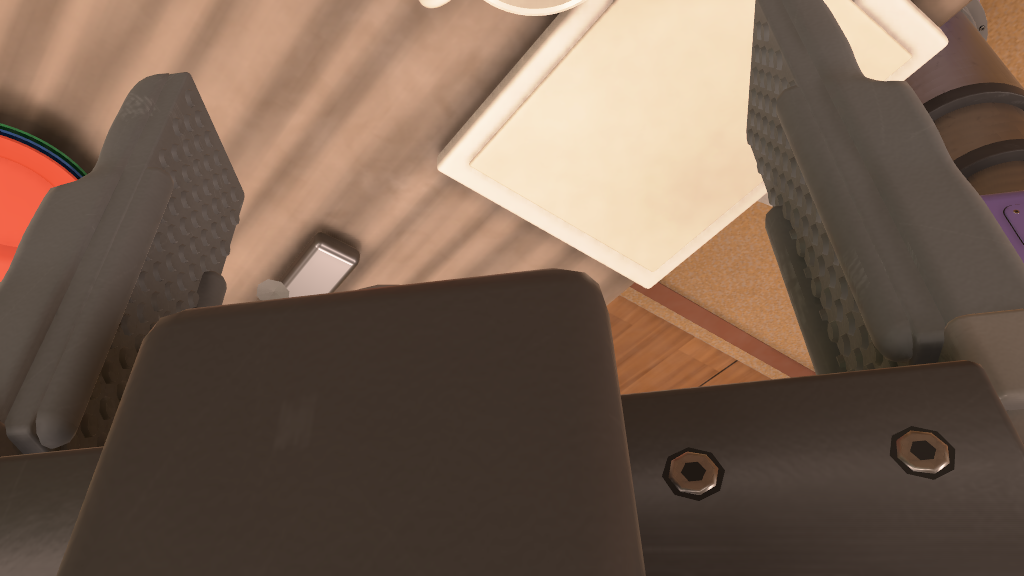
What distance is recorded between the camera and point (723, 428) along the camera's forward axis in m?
0.072

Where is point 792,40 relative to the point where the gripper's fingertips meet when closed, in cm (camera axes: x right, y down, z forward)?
(4.8, -0.4, -2.5)

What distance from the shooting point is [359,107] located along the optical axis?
59.9cm

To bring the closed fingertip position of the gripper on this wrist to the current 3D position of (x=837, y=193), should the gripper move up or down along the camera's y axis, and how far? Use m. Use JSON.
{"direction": "down", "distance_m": 0.021}

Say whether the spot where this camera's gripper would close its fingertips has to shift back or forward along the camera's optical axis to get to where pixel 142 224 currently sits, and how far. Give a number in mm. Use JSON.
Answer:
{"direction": "back", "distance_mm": 33}

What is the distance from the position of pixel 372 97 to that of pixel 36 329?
0.508 meters

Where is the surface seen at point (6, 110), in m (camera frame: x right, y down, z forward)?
(-0.345, -0.121, 0.594)

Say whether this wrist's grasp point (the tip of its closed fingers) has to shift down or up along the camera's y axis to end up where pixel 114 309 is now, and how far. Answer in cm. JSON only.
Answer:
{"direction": "down", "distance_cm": 3.6}

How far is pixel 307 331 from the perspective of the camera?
0.055 meters

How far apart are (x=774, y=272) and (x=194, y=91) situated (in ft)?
5.721

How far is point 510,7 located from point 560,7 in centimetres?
2.6

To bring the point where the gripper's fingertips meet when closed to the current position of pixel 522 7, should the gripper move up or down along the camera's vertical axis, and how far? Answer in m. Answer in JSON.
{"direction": "up", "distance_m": 0.113}

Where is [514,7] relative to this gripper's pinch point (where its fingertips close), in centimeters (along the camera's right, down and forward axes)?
(0.7, -11.3, 29.8)

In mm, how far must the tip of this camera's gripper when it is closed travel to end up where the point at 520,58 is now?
437

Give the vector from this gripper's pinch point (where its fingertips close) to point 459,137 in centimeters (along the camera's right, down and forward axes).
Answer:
(-3.1, -7.2, 44.9)

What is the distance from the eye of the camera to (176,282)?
135 mm

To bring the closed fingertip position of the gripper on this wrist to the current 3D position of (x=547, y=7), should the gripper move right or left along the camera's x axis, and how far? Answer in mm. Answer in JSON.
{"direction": "right", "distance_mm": 24}

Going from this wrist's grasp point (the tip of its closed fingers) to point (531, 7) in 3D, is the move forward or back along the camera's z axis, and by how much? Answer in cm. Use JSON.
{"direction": "forward", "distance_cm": 30.0}

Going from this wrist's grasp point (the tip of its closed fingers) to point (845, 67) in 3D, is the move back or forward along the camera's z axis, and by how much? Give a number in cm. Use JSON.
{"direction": "back", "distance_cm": 3.2}

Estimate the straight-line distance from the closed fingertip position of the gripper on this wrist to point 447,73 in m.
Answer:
0.443
